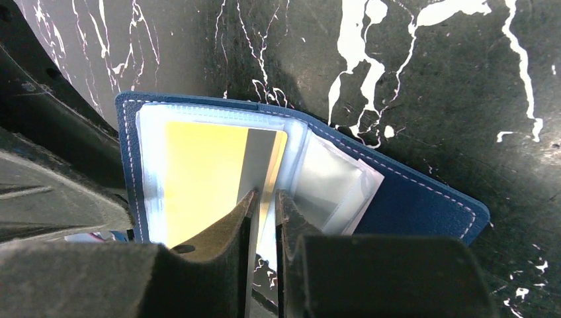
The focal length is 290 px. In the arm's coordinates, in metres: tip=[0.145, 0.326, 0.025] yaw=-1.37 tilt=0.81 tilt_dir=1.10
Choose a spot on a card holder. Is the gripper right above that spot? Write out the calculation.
Card holder: pixel (417, 207)
Going straight down, the gripper lands at: (267, 195)
Offset right in the picture ≈ 0.069 m
Offset up in the picture ≈ 0.014 m, ignoring height (the point only appears below the landing spot because of the viewpoint)
Picture right, in the arm's axes = (cos(yaw), sin(yaw)) = (cos(-1.37), sin(-1.37)) = (0.199, -0.980)
Picture up, in the arm's axes = (-sin(yaw), cos(yaw)) = (0.980, 0.199)
Move = offset right × picture right + offset up × picture up = 0.069 × (0.199, -0.980) + 0.014 × (0.980, 0.199) = (0.027, -0.065) m
Target = tip + move = (0.145, 0.326) + (0.027, -0.065) = (0.172, 0.261) m
Distance to move = √(0.027² + (-0.065)²) = 0.070 m
Lined up (within 0.02 m)? 0.070 ≥ 0.02, so no
